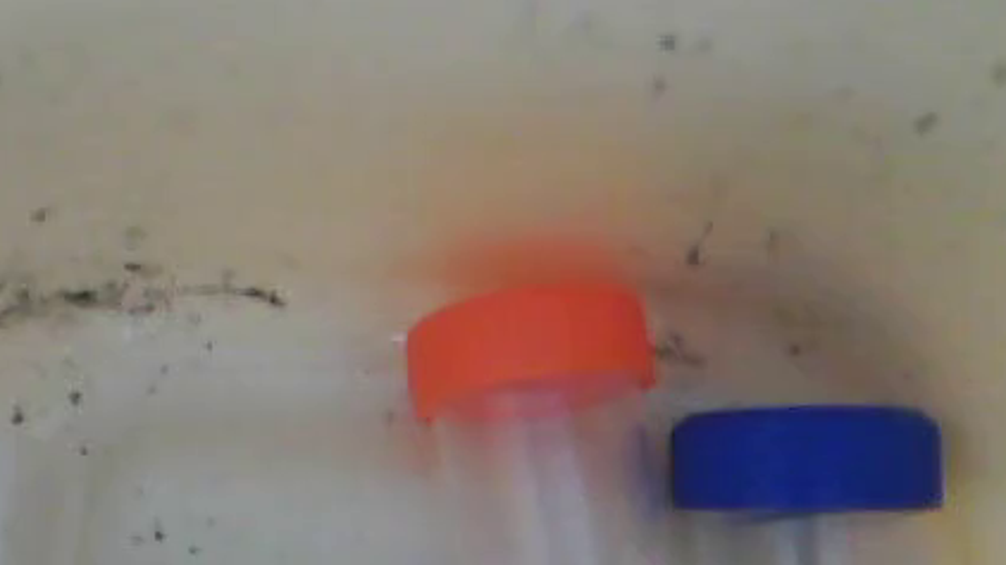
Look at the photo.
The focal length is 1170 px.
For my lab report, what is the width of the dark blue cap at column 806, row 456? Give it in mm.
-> 14 mm
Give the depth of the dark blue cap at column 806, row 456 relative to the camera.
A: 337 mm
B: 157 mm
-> B
